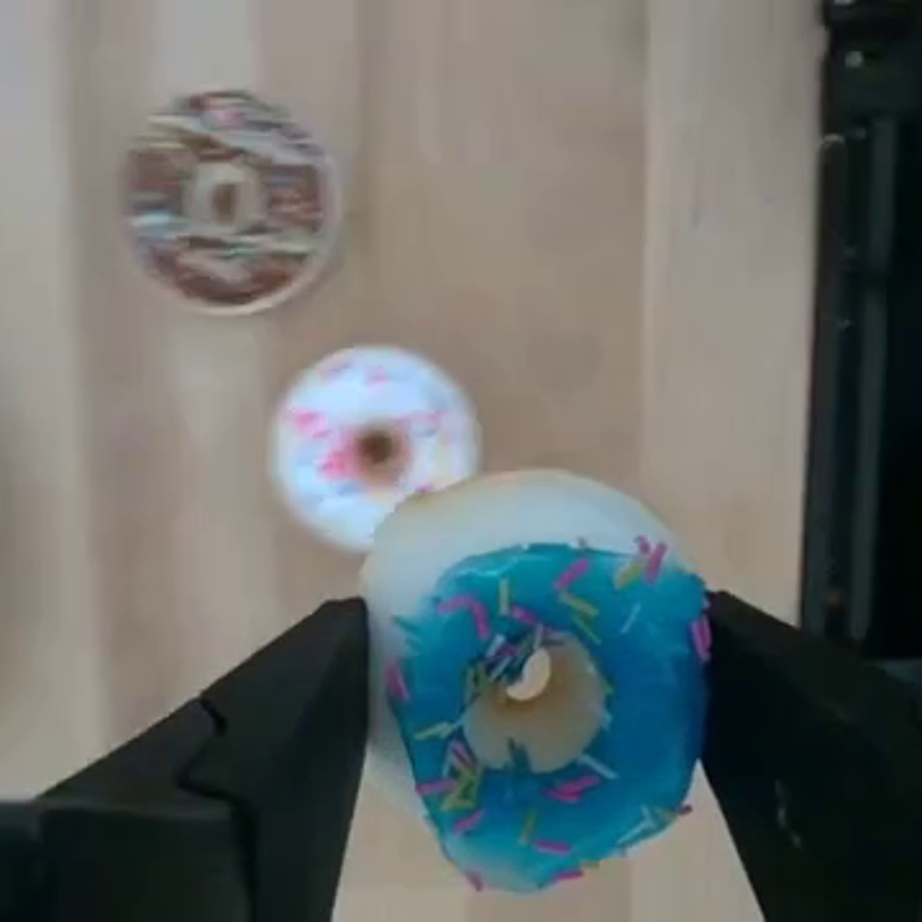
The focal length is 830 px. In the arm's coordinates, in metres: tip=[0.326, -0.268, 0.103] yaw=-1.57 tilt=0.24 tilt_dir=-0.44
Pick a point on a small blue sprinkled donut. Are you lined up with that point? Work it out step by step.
Small blue sprinkled donut: pixel (533, 598)
Going straight down, the gripper lands at: (518, 613)
Error right in the image ≈ -0.002 m
Error up in the image ≈ 0.007 m
Image right, in the arm's axes = (cos(yaw), sin(yaw)) = (cos(-1.57), sin(-1.57)) = (0.001, -1.000)
Image up, in the arm's axes = (-sin(yaw), cos(yaw)) = (1.000, 0.001)
Move = error right × image right + error up × image up = -0.002 × (0.001, -1.000) + 0.007 × (1.000, 0.001) = (0.007, 0.002) m
Target = tip + move = (0.326, -0.268) + (0.007, 0.002) = (0.333, -0.266) m
Length of the move = √(0.007² + 0.002²) = 0.007 m
Lined up (within 0.02 m)? 0.007 < 0.02, so yes
